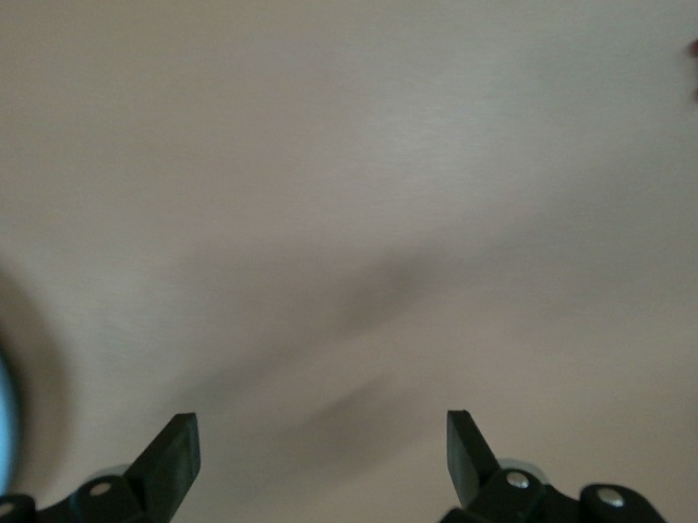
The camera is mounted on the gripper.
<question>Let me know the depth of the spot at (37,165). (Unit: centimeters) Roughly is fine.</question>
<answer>Estimated at 22 centimeters.</answer>
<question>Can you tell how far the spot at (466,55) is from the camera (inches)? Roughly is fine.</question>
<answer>It's roughly 9 inches from the lens.</answer>
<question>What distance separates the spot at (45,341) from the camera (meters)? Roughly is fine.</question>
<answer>The camera is 0.23 meters from the spot at (45,341).</answer>
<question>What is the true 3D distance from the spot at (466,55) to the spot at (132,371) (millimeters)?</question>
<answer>They're about 250 millimeters apart.</answer>
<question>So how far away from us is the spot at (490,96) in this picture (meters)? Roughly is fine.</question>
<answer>Approximately 0.22 meters.</answer>
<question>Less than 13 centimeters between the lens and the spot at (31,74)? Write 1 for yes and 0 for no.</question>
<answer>0</answer>
